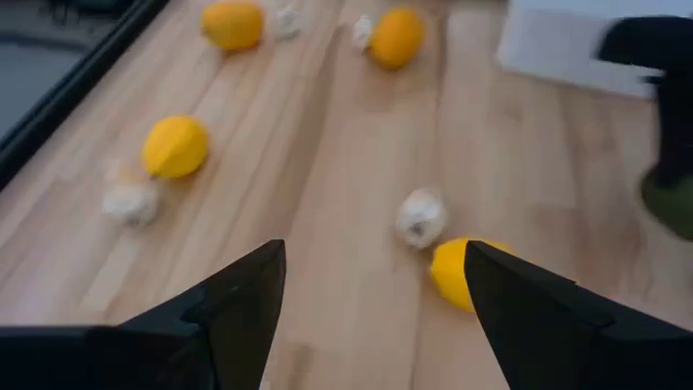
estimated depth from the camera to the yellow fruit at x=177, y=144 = 29.9 centimetres
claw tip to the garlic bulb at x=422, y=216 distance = 16.1 centimetres
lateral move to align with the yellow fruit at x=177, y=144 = left: 15.8 centimetres
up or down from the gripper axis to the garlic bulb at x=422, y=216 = down
